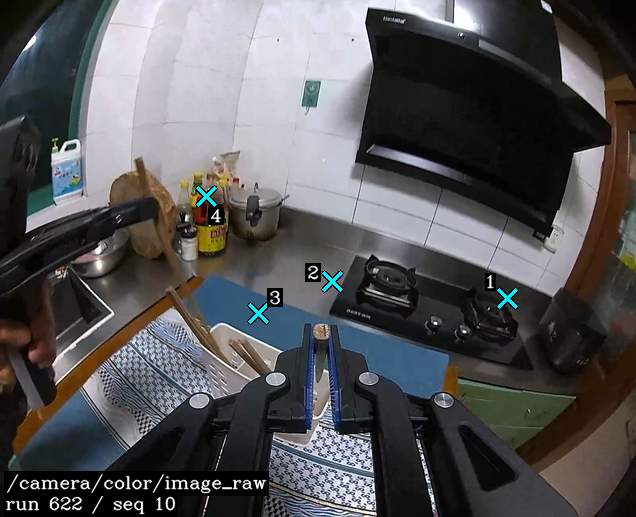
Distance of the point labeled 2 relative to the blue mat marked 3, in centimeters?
32.1

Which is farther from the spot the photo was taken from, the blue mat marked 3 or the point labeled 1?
point labeled 1

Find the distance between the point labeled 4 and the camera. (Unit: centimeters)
74.5

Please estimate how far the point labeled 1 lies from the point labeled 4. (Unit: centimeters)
132.5

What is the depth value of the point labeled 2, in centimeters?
82.8

